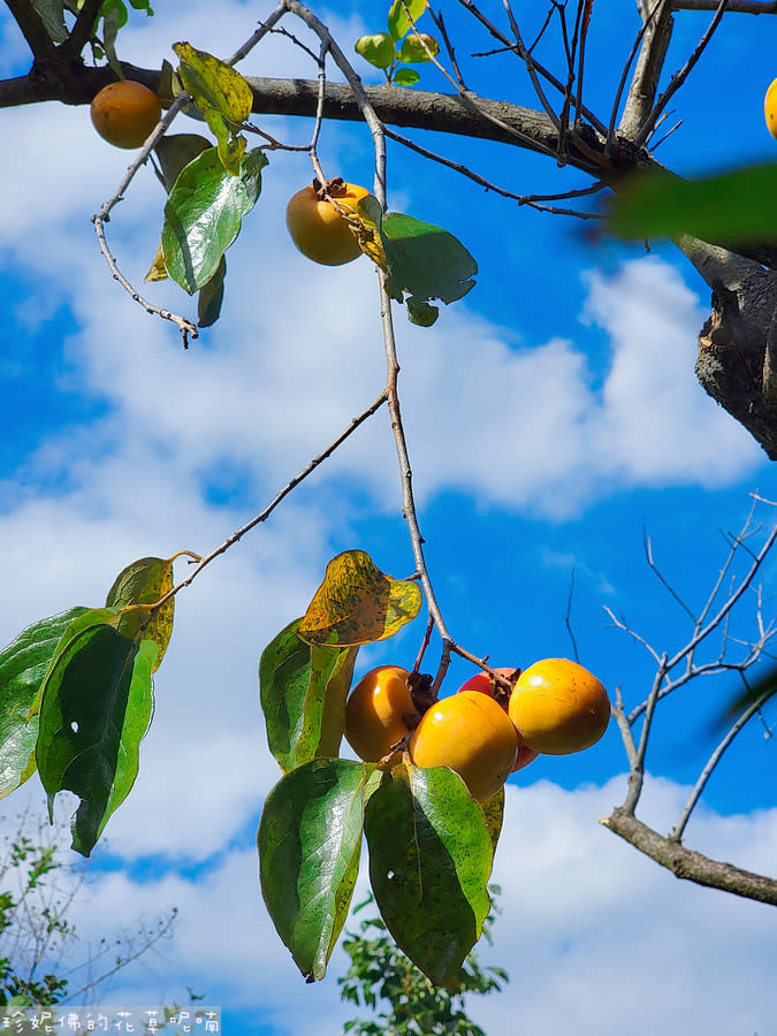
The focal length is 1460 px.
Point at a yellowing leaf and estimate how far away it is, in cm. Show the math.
Pixel: (218, 99)
Endpoints: (190, 44), (240, 169)
Span in pixels = √((240 − 190)² + (169 − 44)²) = 135 px
Actual span ≈ 8.8 cm
Distance = focal length × actual span / span in pixels = 1460 × 8.8 / 135 = 95.2 cm
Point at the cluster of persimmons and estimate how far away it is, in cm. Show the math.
Pixel: (479, 721)
Endpoints: (345, 728), (608, 714)
Span in pixels = √((608 − 345)² + (728 − 714)²) = 263 px
Actual span ≈ 14.0 cm
Distance = focal length × actual span / span in pixels = 1460 × 14.0 / 263 = 77.7 cm
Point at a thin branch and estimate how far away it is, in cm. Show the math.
Pixel: (274, 501)
Endpoints: (154, 609), (387, 395)
Span in pixels = √((387 − 154)² + (609 − 395)²) = 316 px
Actual span ≈ 18.6 cm
Distance = focal length × actual span / span in pixels = 1460 × 18.6 / 316 = 85.9 cm
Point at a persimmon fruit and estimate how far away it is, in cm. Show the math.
Pixel: (467, 741)
Endpoints: (424, 714), (511, 769)
Span in pixels = √((511 − 424)² + (769 − 714)²) = 103 px
Actual span ≈ 5.4 cm
Distance = focal length × actual span / span in pixels = 1460 × 5.4 / 103 = 76.5 cm
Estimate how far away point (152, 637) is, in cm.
90.7
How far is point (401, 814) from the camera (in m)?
0.756
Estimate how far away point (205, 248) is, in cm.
100.2
